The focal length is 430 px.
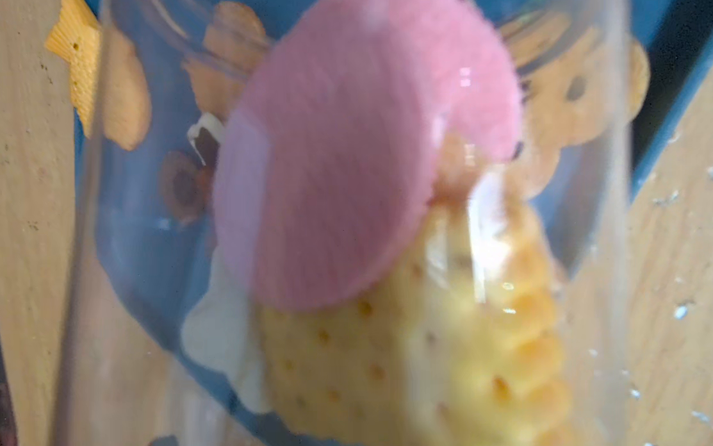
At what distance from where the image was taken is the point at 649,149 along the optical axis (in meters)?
0.12

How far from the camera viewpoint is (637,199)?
0.12m

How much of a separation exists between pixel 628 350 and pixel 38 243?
1.043 feet

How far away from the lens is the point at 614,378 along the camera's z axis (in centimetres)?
13.5

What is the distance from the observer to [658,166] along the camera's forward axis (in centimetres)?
11.7

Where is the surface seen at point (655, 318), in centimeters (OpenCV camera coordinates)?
(7.9, 2.4, 12.8)

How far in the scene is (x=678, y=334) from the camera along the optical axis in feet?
0.42

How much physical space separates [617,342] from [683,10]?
8.0 cm

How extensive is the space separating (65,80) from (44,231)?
0.10 metres

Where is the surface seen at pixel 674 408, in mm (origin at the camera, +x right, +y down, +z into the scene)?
(86, 48, 132)

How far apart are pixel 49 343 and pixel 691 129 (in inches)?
14.54

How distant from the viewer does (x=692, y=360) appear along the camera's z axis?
0.13m

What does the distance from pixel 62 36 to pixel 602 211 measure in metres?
0.20

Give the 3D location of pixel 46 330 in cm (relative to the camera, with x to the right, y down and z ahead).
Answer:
(-22.7, 7.4, 28.8)

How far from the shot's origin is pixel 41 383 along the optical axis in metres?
0.31

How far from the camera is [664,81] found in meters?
0.11

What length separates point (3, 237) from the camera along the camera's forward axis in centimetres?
28.5
